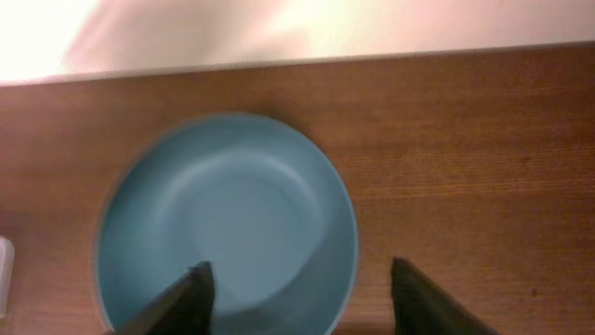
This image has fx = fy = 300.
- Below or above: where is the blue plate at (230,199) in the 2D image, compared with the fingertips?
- In the 2D image, the blue plate at (230,199) is above the fingertips.
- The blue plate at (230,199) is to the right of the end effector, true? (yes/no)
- No
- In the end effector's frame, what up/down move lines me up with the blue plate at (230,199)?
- The up/down offset of the blue plate at (230,199) from the tool axis, in the gripper's frame, is 7.6 cm down.
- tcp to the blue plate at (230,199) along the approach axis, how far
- The approach-axis offset between the TCP and the blue plate at (230,199) is 17.4 cm.
